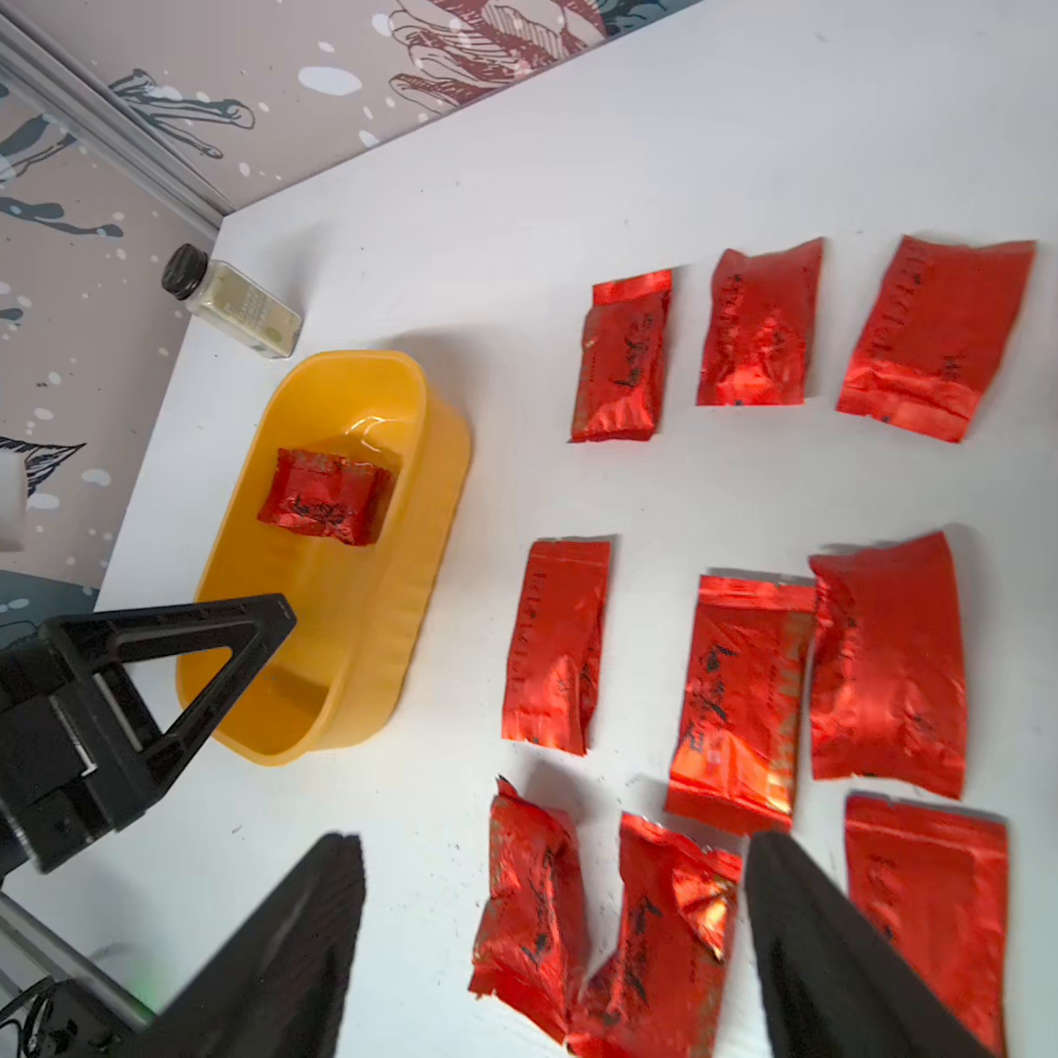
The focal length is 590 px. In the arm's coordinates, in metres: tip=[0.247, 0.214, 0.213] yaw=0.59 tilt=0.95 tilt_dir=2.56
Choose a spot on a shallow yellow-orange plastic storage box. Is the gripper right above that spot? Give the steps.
Shallow yellow-orange plastic storage box: pixel (354, 406)
Going straight down, the gripper lands at: (768, 814)
Error right in the image ~ -0.265 m
Error up in the image ~ 0.257 m
Image right, in the arm's axes = (cos(yaw), sin(yaw)) = (cos(0.59), sin(0.59)) = (0.831, 0.556)
Image up, in the arm's axes = (-sin(yaw), cos(yaw)) = (-0.556, 0.831)
Move = error right * image right + error up * image up = -0.265 * (0.831, 0.556) + 0.257 * (-0.556, 0.831) = (-0.363, 0.066) m
Goal = tip + move = (0.247, 0.214) + (-0.363, 0.066) = (-0.116, 0.280) m
Distance to move = sqrt((-0.363)**2 + 0.066**2) = 0.369 m
Lined up (within 0.02 m)? 0.369 >= 0.02, so no
